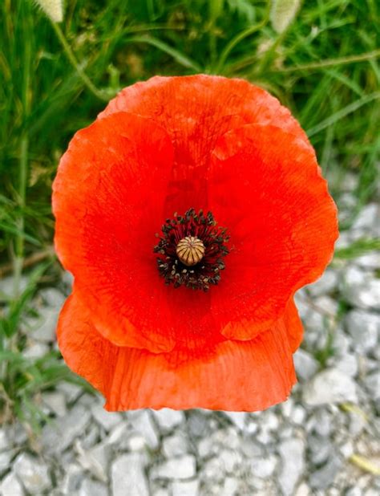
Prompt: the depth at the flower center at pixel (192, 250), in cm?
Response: 23.8 cm

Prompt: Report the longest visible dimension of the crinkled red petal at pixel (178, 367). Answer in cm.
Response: 5.5 cm

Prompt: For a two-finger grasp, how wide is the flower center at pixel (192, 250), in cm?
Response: 1.9 cm

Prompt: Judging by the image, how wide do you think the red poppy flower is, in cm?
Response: 6.7 cm

